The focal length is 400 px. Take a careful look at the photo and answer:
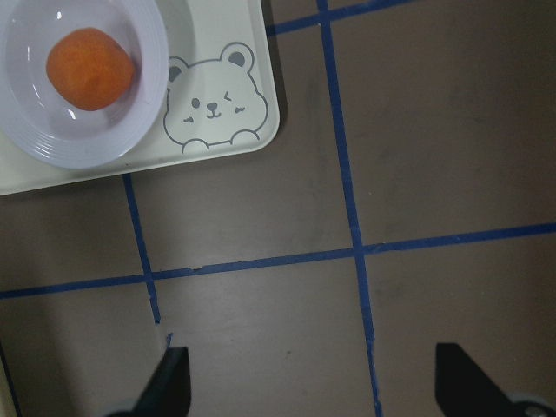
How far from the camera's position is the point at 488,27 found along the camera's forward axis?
14.57 inches

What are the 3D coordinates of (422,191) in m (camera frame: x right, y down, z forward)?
(0.144, -0.017, 0.408)

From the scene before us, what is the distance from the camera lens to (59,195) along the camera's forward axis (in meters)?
0.480

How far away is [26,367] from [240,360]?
0.298 meters

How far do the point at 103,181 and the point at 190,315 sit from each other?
0.186 meters

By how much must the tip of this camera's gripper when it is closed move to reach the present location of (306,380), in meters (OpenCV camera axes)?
(0.019, 0.141, 0.307)

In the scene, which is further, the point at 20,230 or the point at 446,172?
the point at 20,230

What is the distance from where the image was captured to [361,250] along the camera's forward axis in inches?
16.91

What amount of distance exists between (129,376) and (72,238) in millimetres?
186

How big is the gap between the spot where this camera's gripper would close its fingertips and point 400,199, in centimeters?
28.4

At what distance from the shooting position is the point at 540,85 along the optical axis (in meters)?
0.371

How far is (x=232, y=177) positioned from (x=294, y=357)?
21.7 centimetres

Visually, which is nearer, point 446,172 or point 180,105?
point 446,172

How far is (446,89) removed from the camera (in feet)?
1.267

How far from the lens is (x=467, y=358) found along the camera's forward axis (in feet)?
0.432

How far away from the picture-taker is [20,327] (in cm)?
52.4

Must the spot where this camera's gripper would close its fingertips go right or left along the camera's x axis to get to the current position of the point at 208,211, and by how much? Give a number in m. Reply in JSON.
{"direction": "left", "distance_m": 0.092}

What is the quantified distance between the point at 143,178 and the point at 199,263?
0.115 meters

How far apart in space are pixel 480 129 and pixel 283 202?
207 millimetres

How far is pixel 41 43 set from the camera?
1.465 ft

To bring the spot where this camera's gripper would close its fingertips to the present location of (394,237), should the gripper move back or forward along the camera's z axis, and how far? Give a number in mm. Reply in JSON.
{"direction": "forward", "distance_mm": 261}

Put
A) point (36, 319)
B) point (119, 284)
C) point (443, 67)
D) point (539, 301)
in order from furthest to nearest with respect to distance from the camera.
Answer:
point (36, 319) > point (119, 284) > point (539, 301) > point (443, 67)

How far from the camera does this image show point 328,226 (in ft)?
1.413

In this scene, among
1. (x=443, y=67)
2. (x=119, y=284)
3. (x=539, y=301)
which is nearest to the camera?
(x=443, y=67)

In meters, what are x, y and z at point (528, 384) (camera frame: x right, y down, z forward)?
(0.264, 0.187, 0.426)

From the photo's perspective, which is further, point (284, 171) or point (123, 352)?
point (123, 352)

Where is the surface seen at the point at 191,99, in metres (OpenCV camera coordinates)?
(-0.094, -0.116, 0.430)
